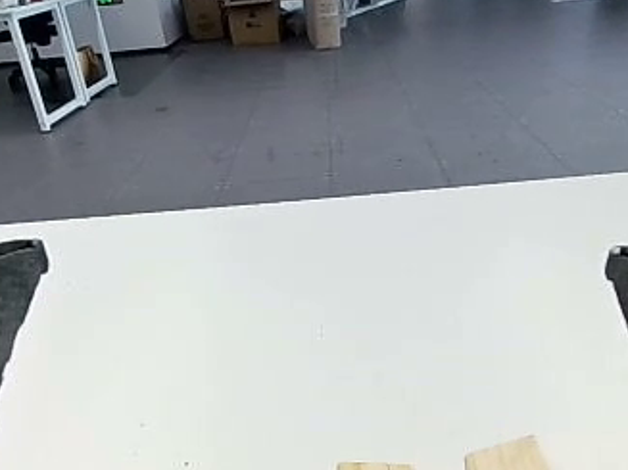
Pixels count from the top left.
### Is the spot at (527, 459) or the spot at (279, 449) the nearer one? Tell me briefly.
The spot at (527, 459).

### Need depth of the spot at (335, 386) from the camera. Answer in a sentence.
I'd say 0.351 m.

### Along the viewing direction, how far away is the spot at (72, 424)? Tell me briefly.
Approximately 0.351 m.

